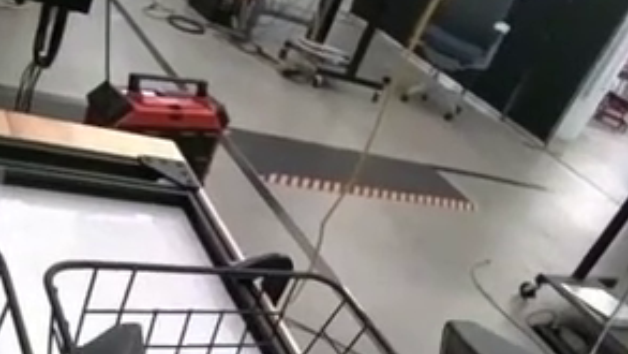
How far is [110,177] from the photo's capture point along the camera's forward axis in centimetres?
77.7

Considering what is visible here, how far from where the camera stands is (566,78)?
589.1 cm

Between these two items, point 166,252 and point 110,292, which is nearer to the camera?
point 110,292

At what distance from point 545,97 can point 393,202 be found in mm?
2654

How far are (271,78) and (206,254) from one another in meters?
4.50

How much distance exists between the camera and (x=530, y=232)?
437.0 centimetres

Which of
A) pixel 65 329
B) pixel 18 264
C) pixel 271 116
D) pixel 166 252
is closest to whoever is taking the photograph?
pixel 65 329

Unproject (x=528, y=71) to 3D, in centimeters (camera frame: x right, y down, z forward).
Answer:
(173.7, -84.8, 607.2)

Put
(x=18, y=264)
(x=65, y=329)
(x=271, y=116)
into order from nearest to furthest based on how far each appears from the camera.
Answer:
(x=65, y=329)
(x=18, y=264)
(x=271, y=116)

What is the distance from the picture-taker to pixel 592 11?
576.7cm

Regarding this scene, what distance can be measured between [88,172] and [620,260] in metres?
3.78

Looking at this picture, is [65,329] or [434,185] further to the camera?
[434,185]

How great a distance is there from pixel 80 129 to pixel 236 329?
377mm

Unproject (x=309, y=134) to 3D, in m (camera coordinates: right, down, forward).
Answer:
(-0.040, -0.257, 4.384)

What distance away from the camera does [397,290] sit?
299.3 cm

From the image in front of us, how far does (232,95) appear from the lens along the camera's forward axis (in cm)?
447.5

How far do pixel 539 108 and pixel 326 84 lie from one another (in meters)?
1.81

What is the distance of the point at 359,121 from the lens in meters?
5.08

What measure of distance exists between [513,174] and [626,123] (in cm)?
191.3

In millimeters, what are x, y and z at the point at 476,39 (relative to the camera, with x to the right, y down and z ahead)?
(1200, -1017, 5524)

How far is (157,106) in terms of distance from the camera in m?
2.48

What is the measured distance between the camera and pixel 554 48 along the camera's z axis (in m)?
5.94

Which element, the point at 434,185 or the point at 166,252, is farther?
the point at 434,185
